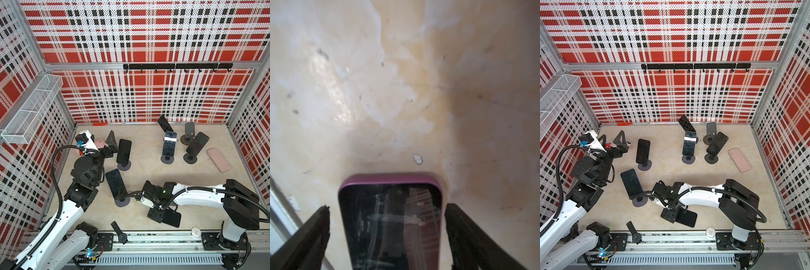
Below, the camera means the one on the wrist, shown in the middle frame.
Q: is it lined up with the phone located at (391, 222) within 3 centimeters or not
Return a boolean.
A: True
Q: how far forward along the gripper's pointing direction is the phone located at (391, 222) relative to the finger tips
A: 0.7 centimeters
